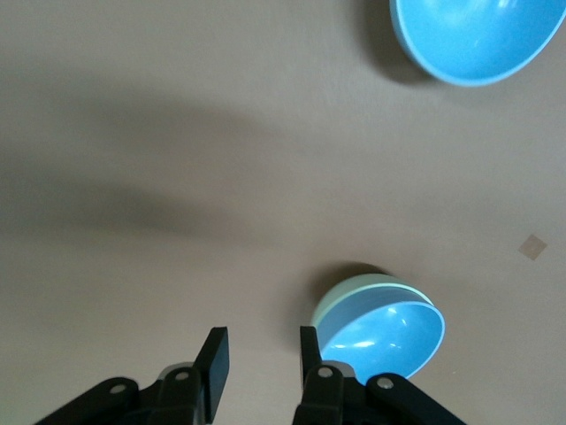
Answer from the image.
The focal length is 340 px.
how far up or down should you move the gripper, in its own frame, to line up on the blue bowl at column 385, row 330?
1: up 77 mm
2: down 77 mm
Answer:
2
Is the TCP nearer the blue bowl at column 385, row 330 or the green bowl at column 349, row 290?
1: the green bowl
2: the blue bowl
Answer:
1
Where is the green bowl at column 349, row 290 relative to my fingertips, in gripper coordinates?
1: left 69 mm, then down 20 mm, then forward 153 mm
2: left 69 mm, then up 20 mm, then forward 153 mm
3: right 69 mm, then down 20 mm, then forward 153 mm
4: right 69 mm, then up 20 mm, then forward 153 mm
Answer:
3
